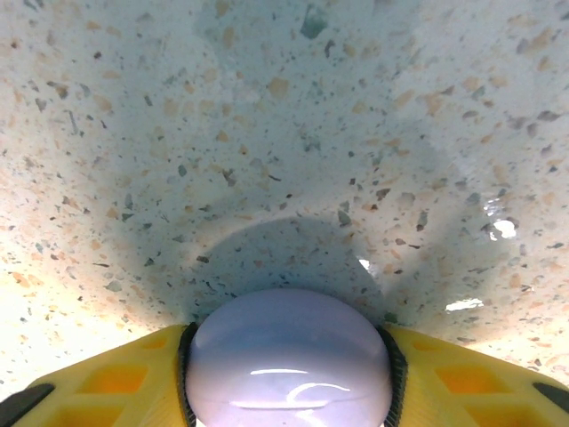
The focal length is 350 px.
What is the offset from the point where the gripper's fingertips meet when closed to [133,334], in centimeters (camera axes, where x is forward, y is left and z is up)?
(0.7, 4.5, 0.1)

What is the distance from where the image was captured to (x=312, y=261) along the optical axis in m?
0.081

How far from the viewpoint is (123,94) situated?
0.065m

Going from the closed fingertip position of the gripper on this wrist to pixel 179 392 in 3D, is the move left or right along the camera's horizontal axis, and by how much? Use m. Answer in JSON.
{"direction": "left", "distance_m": 0.023}

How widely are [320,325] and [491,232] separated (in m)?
0.041

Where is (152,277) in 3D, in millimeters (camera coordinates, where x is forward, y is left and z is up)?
(88, 34, -15)

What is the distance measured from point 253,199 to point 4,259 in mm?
70

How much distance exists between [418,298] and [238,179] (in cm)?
5.1

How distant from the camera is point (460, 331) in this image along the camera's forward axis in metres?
0.088

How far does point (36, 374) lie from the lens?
0.114m

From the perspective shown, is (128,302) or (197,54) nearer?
(197,54)

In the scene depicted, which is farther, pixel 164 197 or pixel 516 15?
pixel 164 197

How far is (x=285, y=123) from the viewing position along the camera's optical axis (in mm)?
65

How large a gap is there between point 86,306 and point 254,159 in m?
0.066

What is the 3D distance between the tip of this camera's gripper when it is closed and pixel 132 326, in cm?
4.5

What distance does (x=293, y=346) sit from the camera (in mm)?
74

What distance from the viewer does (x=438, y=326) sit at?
0.288 feet

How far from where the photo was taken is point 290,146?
0.067 metres

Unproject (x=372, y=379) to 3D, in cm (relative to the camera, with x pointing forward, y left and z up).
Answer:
(7.7, -1.9, -3.6)

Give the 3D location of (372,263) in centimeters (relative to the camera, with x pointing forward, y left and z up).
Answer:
(8.0, -2.0, -1.1)

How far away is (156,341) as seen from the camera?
0.081m

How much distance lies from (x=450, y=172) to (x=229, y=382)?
0.063 meters

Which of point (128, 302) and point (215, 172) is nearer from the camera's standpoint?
point (215, 172)
